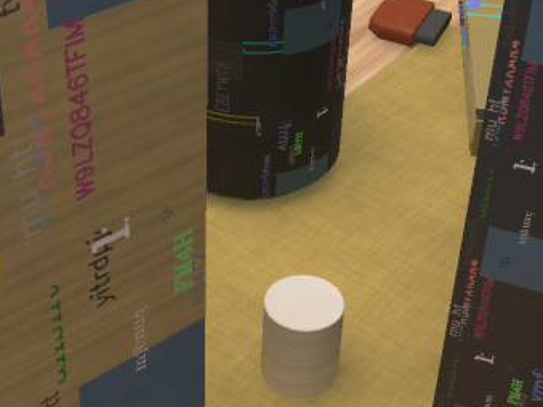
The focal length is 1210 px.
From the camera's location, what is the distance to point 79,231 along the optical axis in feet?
0.827

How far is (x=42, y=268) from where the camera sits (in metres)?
0.250

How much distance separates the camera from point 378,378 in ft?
1.283

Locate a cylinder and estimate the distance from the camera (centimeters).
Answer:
(301, 335), 36.6 centimeters

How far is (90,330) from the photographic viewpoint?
0.271 metres

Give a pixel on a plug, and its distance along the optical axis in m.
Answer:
[409, 21], 0.551 m

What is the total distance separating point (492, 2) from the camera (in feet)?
1.804

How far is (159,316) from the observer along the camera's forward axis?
0.285 meters
